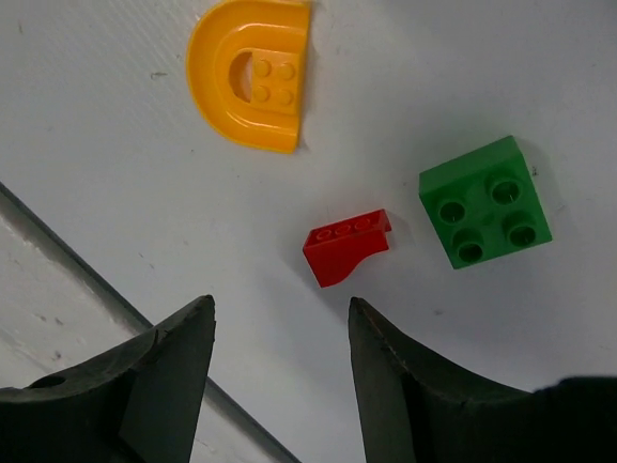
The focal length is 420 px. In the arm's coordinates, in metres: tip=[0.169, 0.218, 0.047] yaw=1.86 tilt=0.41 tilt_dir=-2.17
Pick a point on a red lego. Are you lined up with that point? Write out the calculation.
Red lego: at (345, 247)
Spot straight below the gripper: (307, 252)
Error right in the image ≈ 0.019 m
Error up in the image ≈ 0.013 m
Image right, in the arm's axes = (cos(yaw), sin(yaw)) = (cos(1.86), sin(1.86)) = (-0.285, 0.958)
Image up, in the arm's axes = (-sin(yaw), cos(yaw)) = (-0.958, -0.285)
Move = error right · image right + error up · image up = 0.019 · (-0.285, 0.958) + 0.013 · (-0.958, -0.285) = (-0.018, 0.014) m
Goal = tip + move = (0.169, 0.218) + (-0.018, 0.014) = (0.151, 0.232) m
Distance to move = √((-0.018)² + 0.014²) = 0.023 m
Lined up (within 0.02 m)? 0.023 ≥ 0.02, so no
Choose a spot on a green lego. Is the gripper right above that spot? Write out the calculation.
Green lego: at (484, 200)
Spot straight below the gripper: (307, 252)
Error right in the image ≈ 0.061 m
Error up in the image ≈ 0.039 m
Image right, in the arm's axes = (cos(yaw), sin(yaw)) = (cos(1.86), sin(1.86)) = (-0.285, 0.958)
Image up, in the arm's axes = (-sin(yaw), cos(yaw)) = (-0.958, -0.285)
Move = error right · image right + error up · image up = 0.061 · (-0.285, 0.958) + 0.039 · (-0.958, -0.285) = (-0.055, 0.047) m
Goal = tip + move = (0.169, 0.218) + (-0.055, 0.047) = (0.114, 0.265) m
Distance to move = √((-0.055)² + 0.047²) = 0.072 m
Lined up (within 0.02 m)? 0.072 ≥ 0.02, so no
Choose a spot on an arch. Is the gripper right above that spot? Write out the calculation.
Arch: at (252, 70)
Spot straight below the gripper: (307, 252)
Error right in the image ≈ -0.017 m
Error up in the image ≈ 0.074 m
Image right, in the arm's axes = (cos(yaw), sin(yaw)) = (cos(1.86), sin(1.86)) = (-0.285, 0.958)
Image up, in the arm's axes = (-sin(yaw), cos(yaw)) = (-0.958, -0.285)
Move = error right · image right + error up · image up = -0.017 · (-0.285, 0.958) + 0.074 · (-0.958, -0.285) = (-0.066, -0.037) m
Goal = tip + move = (0.169, 0.218) + (-0.066, -0.037) = (0.103, 0.181) m
Distance to move = √((-0.066)² + (-0.037)²) = 0.076 m
Lined up (within 0.02 m)? 0.076 ≥ 0.02, so no
